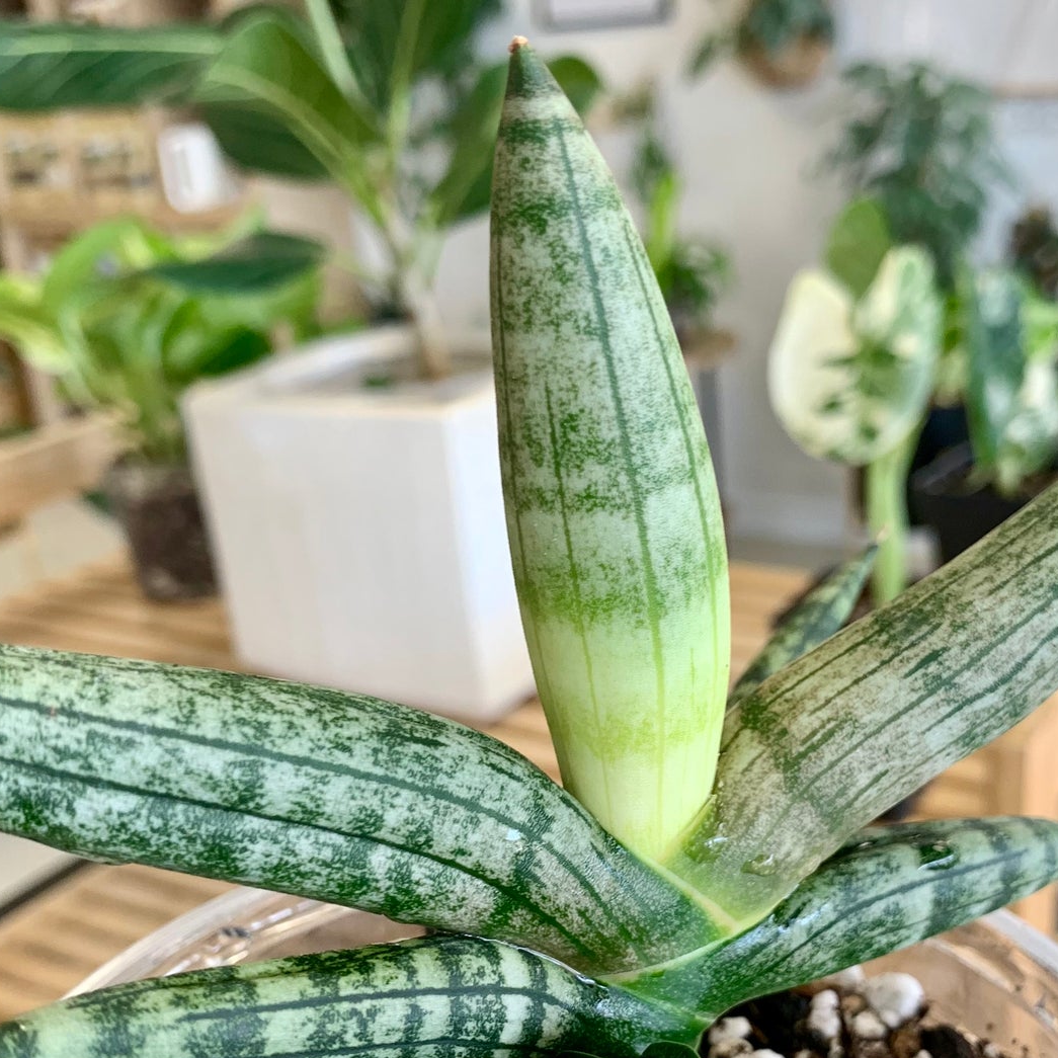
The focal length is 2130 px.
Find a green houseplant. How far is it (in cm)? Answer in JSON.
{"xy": [145, 355], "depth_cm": 129.9}
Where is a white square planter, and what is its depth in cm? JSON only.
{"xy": [364, 525], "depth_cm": 108.2}
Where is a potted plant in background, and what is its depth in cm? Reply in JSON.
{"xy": [862, 369], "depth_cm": 113.5}
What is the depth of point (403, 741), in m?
0.560
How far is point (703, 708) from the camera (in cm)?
60.4
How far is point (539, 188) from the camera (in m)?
0.553
